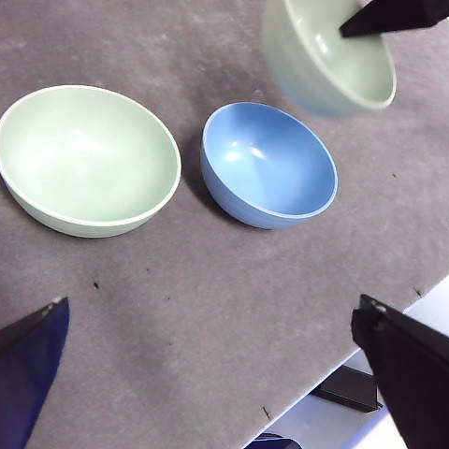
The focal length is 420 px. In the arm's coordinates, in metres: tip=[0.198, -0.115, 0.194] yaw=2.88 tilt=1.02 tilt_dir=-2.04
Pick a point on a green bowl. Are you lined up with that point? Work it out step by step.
Green bowl: at (87, 158)
Where the gripper would land if lowered straight down: (124, 428)
Gap right in the picture ≈ -0.061 m
Gap up in the picture ≈ 0.212 m
Picture right, in the arm's axes = (cos(yaw), sin(yaw)) = (cos(2.88), sin(2.88)) = (-0.966, 0.259)
Picture up, in the arm's axes = (-sin(yaw), cos(yaw)) = (-0.259, -0.966)
Move = gap right · picture right + gap up · picture up = -0.061 · (-0.966, 0.259) + 0.212 · (-0.259, -0.966) = (0.004, -0.221) m
Target = tip + move = (0.198, -0.115) + (0.004, -0.221) = (0.202, -0.336) m
Length of the move = √(0.004² + (-0.221)²) = 0.221 m
Lined up (within 0.02 m)? 0.221 ≥ 0.02, so no
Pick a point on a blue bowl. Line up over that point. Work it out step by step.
Blue bowl: at (269, 165)
Where the gripper would land if lowered straight down: (124, 428)
Gap right in the picture ≈ 0.121 m
Gap up in the picture ≈ 0.260 m
Picture right, in the arm's axes = (cos(yaw), sin(yaw)) = (cos(2.88), sin(2.88)) = (-0.966, 0.259)
Picture up, in the arm's axes = (-sin(yaw), cos(yaw)) = (-0.259, -0.966)
Move = gap right · picture right + gap up · picture up = 0.121 · (-0.966, 0.259) + 0.260 · (-0.259, -0.966) = (-0.184, -0.220) m
Target = tip + move = (0.198, -0.115) + (-0.184, -0.220) = (0.014, -0.335) m
Length of the move = √((-0.184)² + (-0.220)²) = 0.287 m
Lined up already (within 0.02 m)? 0.287 ≥ 0.02, so no
